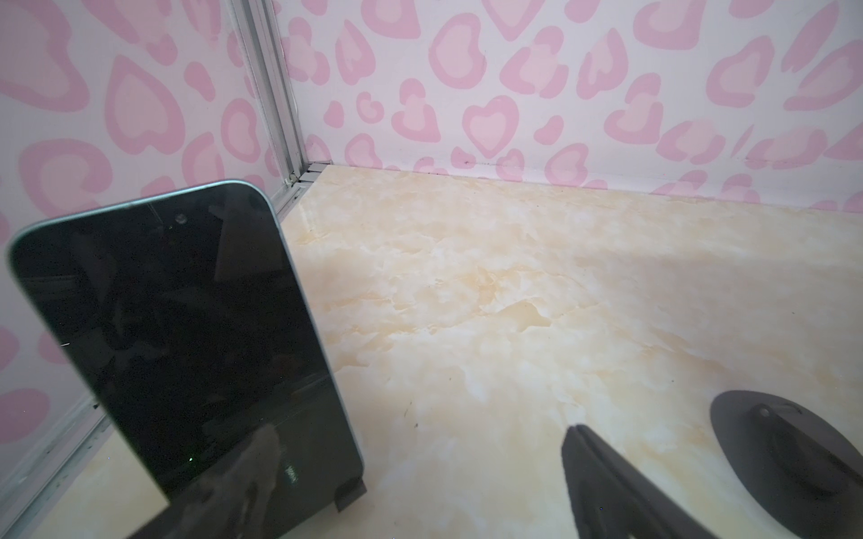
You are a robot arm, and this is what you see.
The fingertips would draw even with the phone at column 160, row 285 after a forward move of 3 centimeters.
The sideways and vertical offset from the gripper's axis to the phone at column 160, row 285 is 8 centimeters to the left and 4 centimeters up.
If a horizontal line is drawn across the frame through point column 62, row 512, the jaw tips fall above it.
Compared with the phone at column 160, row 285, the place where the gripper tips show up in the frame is lower.
